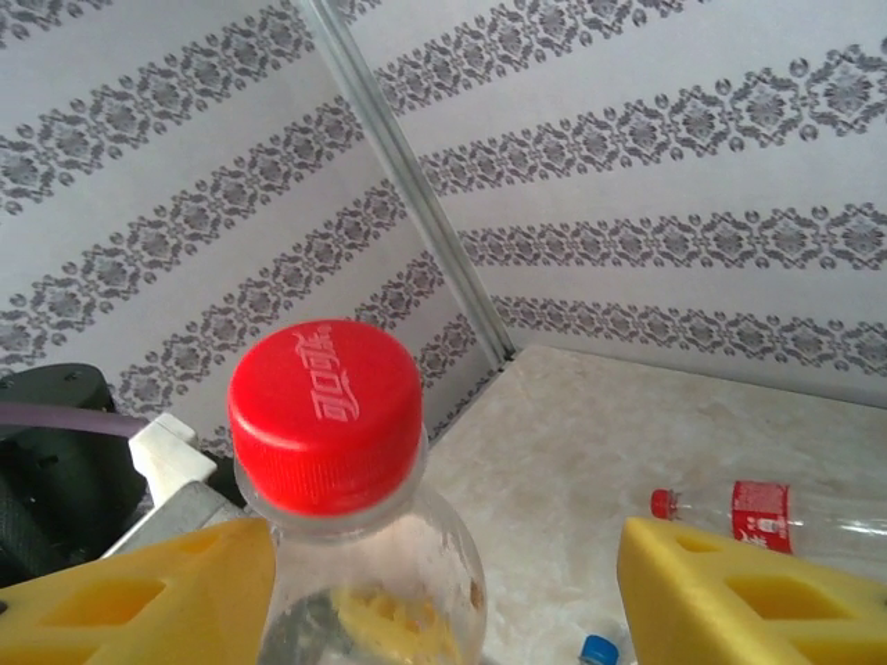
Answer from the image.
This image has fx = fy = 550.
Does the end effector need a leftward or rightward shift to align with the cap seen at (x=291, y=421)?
Left
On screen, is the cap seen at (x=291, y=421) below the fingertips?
No
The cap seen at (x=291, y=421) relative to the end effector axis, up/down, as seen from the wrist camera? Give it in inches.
Up: 1.1 inches
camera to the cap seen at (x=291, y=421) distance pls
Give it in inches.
3.1 inches
